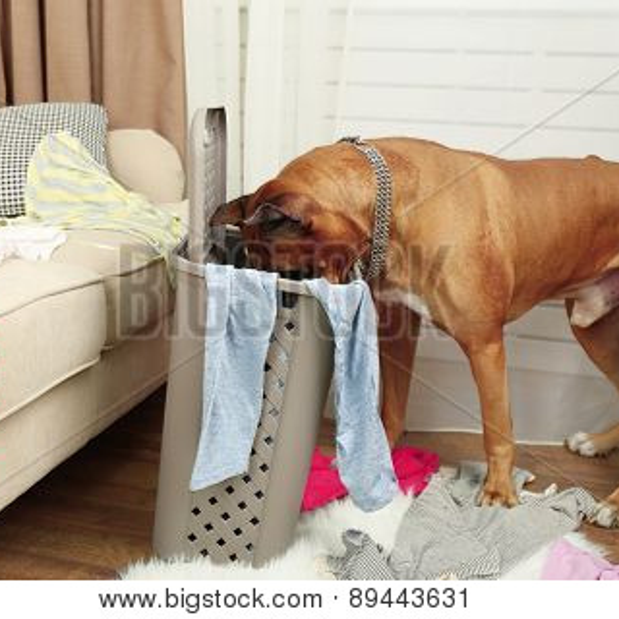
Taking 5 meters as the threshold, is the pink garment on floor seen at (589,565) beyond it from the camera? nope
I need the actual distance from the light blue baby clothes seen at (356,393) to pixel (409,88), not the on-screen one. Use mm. approx. 1045 millimeters
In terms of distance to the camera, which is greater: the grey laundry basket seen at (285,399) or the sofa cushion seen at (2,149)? the sofa cushion
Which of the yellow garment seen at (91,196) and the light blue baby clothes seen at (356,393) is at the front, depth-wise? the light blue baby clothes
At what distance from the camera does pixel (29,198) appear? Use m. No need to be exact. approx. 2.90 meters
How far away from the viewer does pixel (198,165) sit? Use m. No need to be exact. approx. 2.25 meters
